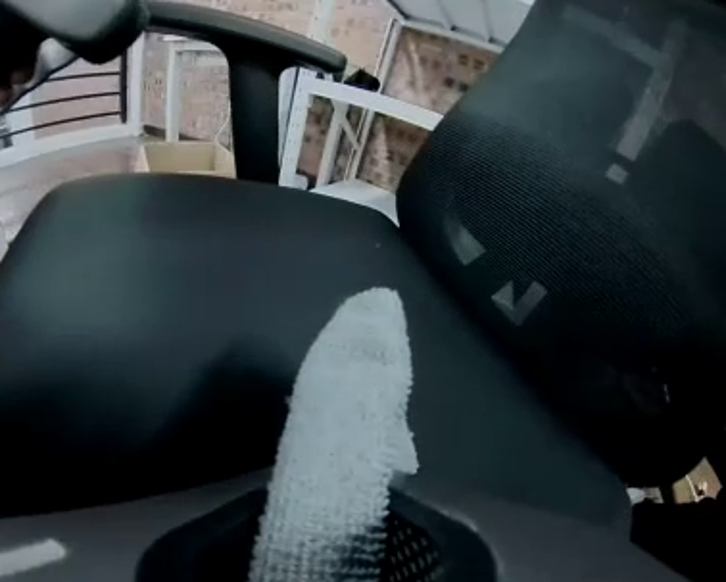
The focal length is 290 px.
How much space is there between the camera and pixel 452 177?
0.363 metres

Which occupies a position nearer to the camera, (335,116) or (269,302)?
(269,302)

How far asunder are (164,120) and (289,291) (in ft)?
9.367

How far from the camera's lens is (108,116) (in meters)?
1.825

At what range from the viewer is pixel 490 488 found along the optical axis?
13.7cm

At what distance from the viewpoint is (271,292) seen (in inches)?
7.75

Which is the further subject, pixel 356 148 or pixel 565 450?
pixel 356 148

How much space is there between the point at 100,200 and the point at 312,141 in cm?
163.1

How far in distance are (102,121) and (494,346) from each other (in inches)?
127.98

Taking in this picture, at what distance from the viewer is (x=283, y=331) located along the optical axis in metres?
0.175

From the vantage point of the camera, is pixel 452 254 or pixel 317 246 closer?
pixel 317 246

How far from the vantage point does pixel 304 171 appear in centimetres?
170.6

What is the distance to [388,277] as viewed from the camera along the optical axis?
29.0 centimetres

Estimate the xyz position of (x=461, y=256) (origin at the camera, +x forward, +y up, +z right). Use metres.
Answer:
(0.347, 0.043, 0.120)

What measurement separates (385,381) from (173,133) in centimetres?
182.5

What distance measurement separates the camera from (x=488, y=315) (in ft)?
1.028

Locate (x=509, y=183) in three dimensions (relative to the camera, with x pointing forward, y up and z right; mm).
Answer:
(309, 123, 166)
